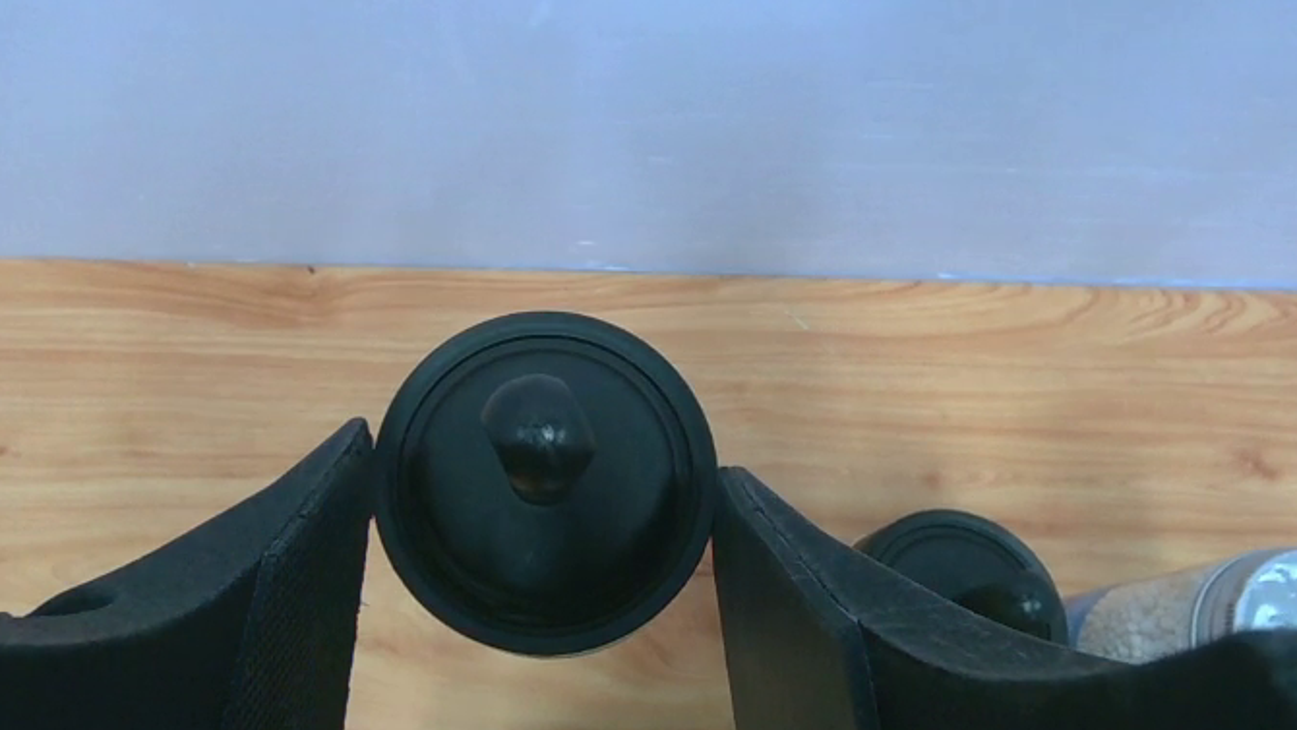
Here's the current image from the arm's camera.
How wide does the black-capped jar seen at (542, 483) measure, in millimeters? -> Roughly 54 millimeters.
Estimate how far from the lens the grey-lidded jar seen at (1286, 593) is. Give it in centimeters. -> About 19.6 centimeters.
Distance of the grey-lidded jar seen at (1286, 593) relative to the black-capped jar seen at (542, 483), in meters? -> It's about 0.194 meters.
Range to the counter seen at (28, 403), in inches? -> Roughly 14.2 inches.
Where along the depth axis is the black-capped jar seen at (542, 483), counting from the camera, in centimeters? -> Looks like 11.9 centimeters.
